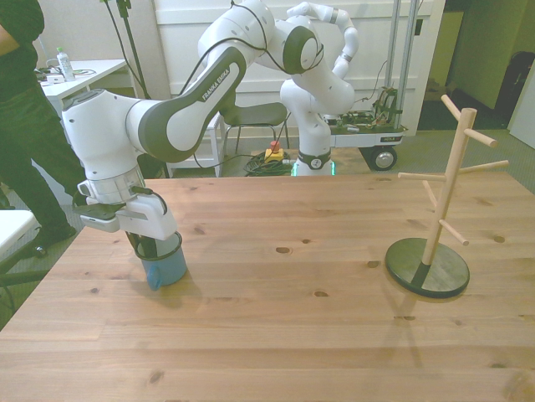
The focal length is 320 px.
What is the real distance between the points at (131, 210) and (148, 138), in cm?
15.3
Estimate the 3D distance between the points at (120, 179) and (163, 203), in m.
0.08
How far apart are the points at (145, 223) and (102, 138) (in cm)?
15.9
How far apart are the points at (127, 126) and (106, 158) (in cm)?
6.8
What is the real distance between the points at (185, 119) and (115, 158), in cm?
13.6
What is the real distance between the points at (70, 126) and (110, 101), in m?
0.07
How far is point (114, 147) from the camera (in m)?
0.53
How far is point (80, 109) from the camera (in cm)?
48.7
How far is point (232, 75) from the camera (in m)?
0.59
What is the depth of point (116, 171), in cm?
54.0
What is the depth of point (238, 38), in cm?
62.7
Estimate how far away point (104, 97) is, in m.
0.51
